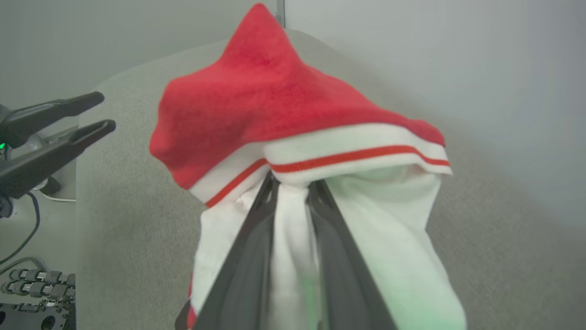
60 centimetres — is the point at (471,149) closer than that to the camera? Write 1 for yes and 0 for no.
1
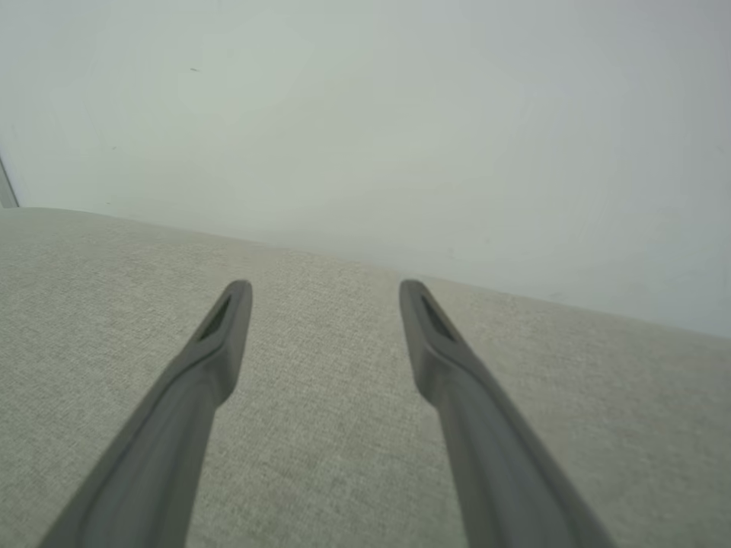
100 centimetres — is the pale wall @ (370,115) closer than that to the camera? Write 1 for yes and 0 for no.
1
